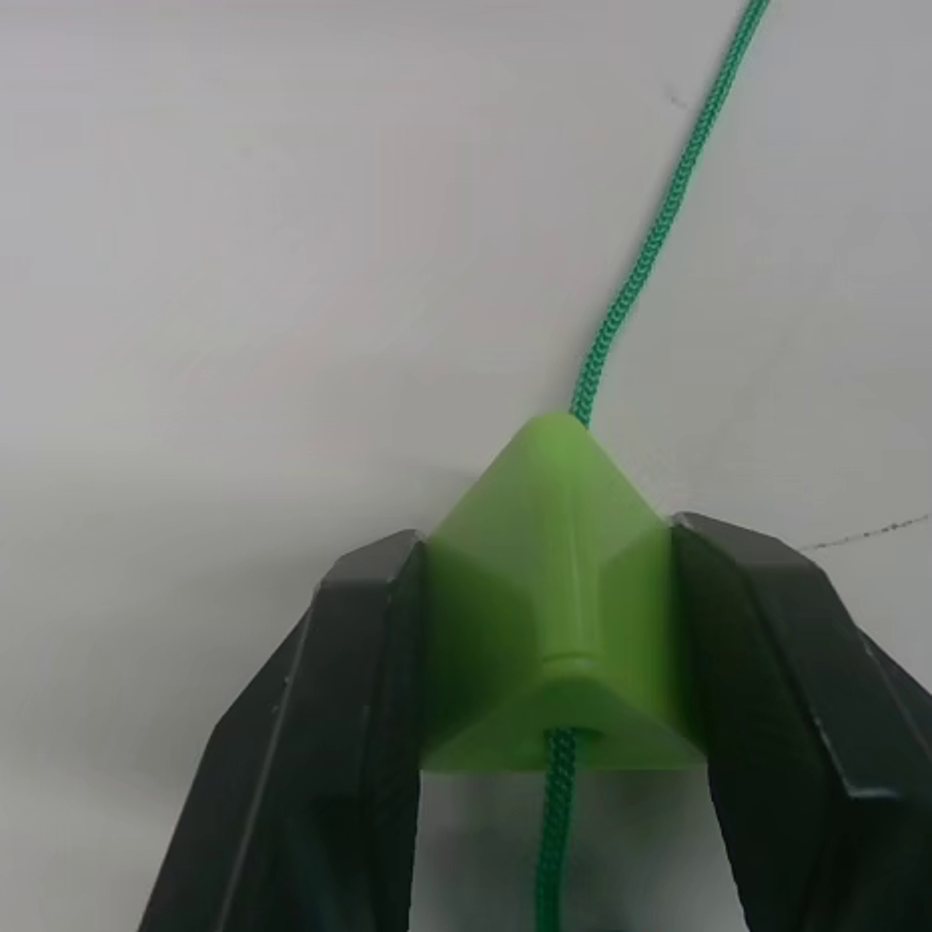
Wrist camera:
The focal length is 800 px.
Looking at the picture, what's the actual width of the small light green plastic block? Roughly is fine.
Around 3 cm, I'd say.
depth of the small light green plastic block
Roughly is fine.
Its depth is about 7 cm.
